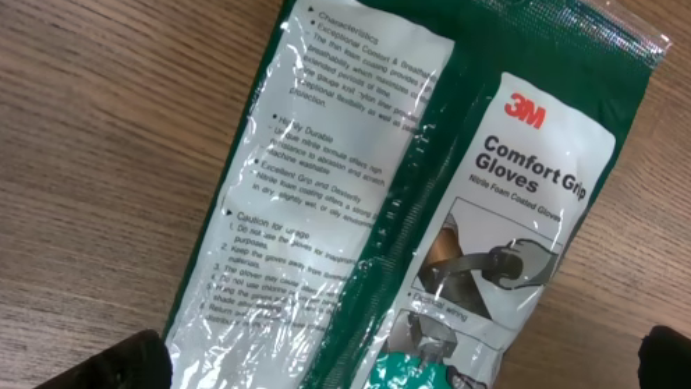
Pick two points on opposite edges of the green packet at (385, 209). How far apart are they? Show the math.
Actual size ≈ 12.7 cm
Endpoints: (230, 152), (554, 271)
Size in the image = √((554 - 230)² + (271 - 152)²) = 345 px
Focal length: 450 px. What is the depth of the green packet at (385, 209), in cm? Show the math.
Distance from the camera = focal length · actual size / size in the image = 450 · 12.7 / 345 = 16.6 cm
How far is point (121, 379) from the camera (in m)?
0.075
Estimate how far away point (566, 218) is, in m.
0.176
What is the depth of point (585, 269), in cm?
20.2
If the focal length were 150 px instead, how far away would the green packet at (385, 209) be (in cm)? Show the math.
Distance from the camera = focal length · actual size / size in the image = 150 · 12.7 / 345 = 5.5 cm
